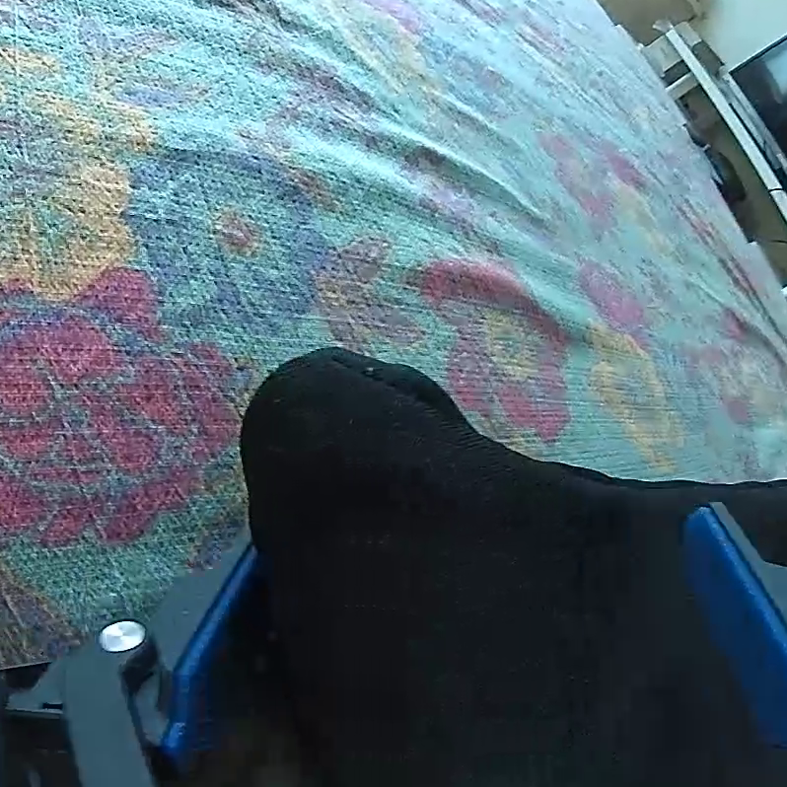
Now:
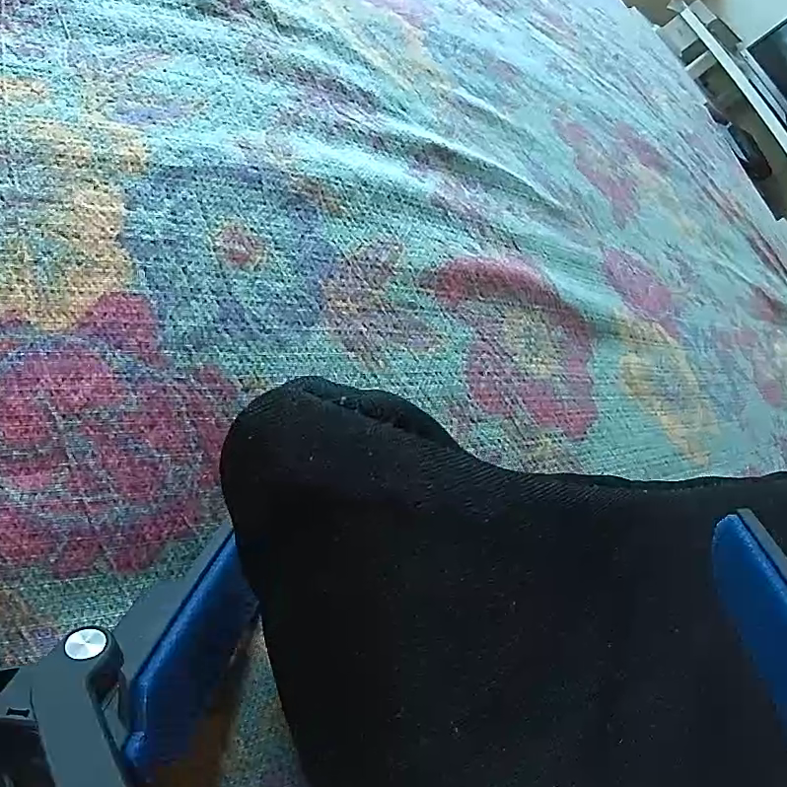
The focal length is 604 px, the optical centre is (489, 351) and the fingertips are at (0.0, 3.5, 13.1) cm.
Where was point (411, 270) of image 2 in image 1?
[399, 267]
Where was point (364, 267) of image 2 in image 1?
[354, 261]
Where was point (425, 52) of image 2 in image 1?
[418, 57]
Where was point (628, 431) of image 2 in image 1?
[598, 436]
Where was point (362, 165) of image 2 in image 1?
[356, 162]
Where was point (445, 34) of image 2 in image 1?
[438, 40]
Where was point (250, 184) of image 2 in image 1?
[249, 173]
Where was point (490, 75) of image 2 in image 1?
[480, 84]
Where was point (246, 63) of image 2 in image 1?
[249, 55]
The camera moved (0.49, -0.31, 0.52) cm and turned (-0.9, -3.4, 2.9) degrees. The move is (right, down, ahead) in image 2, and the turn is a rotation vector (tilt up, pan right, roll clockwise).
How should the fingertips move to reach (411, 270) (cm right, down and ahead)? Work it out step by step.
Match in image 1: (399, 267)
Lens distortion: small
With the camera's turn undone = (399, 267) rotated by (0.9, 3.4, -2.9) degrees = (431, 262)
Disparity in x = 431 - 411 = 20 px
Pixels from centre = 431 - 489 = -58 px
Depth = (focal length · move right - pixels from centre · move ahead) / disparity = (604 · 0.49 - (-58) · 0.52) / 20 = (295.96 - (-30.16)) / 20 = 326.12 / 20 = 16.3 cm
Right of the camera = (x - centre x) · depth / focal length = (411 - 489) · 16.3 / 604 = -2.1 cm
Down from the camera = (y - centre y) · depth / focal length = (270 - 351) · 16.3 / 604 = -2.2 cm
From the fingertips = (right, down, depth) - fingertips = (-2.1, -2.2, 16.3) - (0.0, 3.5, 13.1) = (-2.1, -5.7, 3.2) cm
If I closed now, would that point be between the fingertips? no
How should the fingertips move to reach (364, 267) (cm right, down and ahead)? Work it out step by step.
Match in image 1: (354, 261)
Lens distortion: small
With the camera's turn undone = (354, 261) rotated by (0.9, 3.4, -2.9) degrees = (386, 258)
Disparity in x = 386 - 364 = 22 px
Pixels from centre = 386 - 489 = -103 px
Depth = (focal length · move right - pixels from centre · move ahead) / disparity = (604 · 0.49 - (-103) · 0.52) / 22 = (295.96 - (-53.56)) / 22 = 349.52 / 22 = 15.9 cm
Right of the camera = (x - centre x) · depth / focal length = (364 - 489) · 15.9 / 604 = -3.3 cm
Down from the camera = (y - centre y) · depth / focal length = (267 - 351) · 15.9 / 604 = -2.2 cm
From the fingertips = (right, down, depth) - fingertips = (-3.3, -2.2, 15.9) - (0.0, 3.5, 13.1) = (-3.3, -5.7, 2.8) cm
If I closed now, would that point be between the fingertips? no
